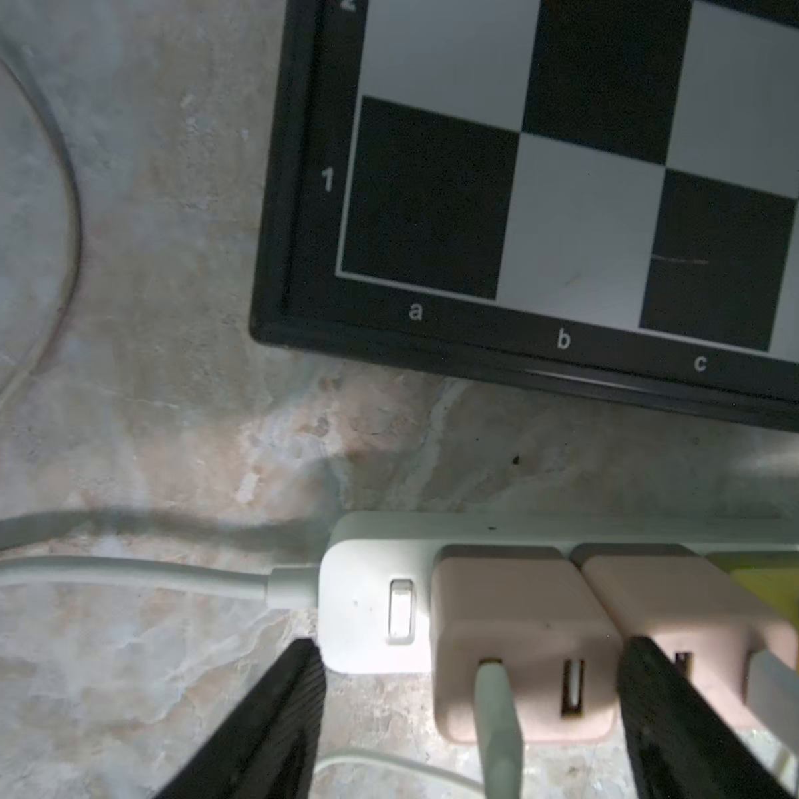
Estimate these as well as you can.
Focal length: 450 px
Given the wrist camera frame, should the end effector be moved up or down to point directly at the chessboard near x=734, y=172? up
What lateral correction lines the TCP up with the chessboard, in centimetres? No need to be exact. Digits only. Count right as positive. 7
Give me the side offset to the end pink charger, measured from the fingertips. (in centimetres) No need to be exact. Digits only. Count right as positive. 1
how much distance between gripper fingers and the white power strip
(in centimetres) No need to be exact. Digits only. 5
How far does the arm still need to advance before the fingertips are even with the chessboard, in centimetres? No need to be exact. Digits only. 7
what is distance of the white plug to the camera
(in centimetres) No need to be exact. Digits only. 8
